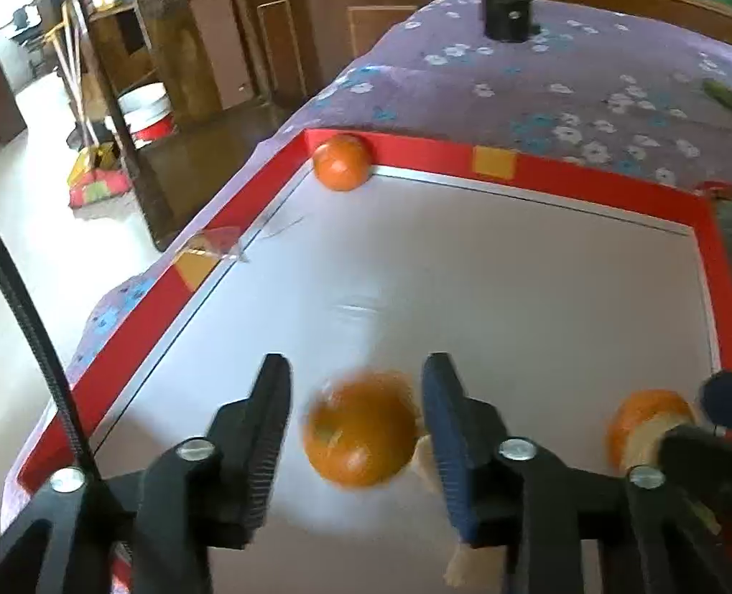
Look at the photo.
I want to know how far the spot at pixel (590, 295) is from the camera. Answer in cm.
19cm
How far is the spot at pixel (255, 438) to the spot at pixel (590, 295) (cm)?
17cm
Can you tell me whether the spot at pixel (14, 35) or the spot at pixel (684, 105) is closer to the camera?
the spot at pixel (684, 105)
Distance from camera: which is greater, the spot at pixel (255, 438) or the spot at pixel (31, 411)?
the spot at pixel (31, 411)
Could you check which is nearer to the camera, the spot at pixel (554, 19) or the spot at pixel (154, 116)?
the spot at pixel (554, 19)
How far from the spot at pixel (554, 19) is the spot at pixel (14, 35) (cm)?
458cm
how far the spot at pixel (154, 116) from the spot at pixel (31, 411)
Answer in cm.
111cm
